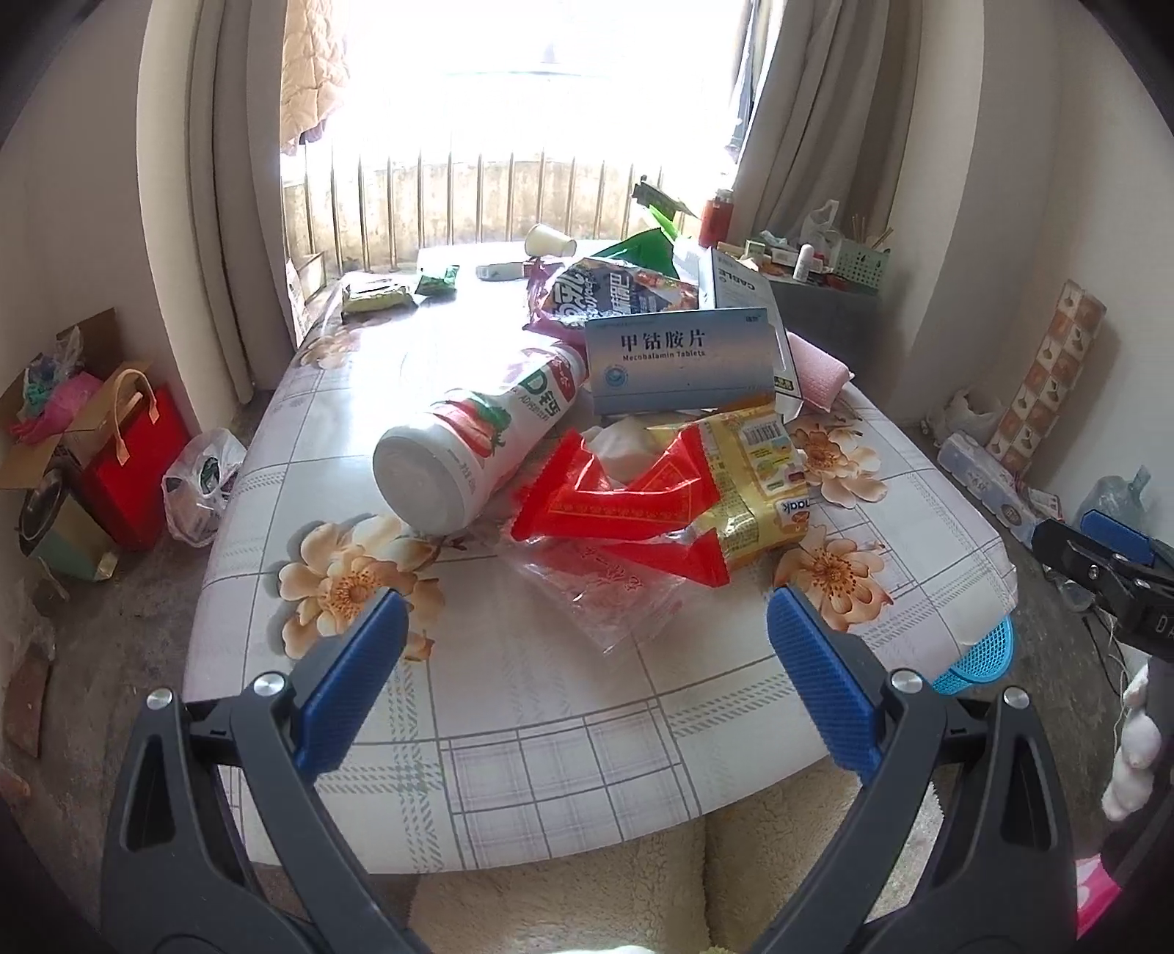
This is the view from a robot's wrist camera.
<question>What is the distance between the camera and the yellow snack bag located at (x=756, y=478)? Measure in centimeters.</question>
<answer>Roughly 26.4 cm.</answer>
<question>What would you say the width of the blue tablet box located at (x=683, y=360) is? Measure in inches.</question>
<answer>I'd put it at 2.8 in.</answer>
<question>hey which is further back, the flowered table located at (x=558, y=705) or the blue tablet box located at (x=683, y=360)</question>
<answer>Farther: the blue tablet box</answer>
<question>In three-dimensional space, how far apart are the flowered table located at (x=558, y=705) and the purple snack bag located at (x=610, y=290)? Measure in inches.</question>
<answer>Looks like 13.4 in.</answer>
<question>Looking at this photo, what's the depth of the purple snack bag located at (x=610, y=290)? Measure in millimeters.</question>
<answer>390 mm or so.</answer>
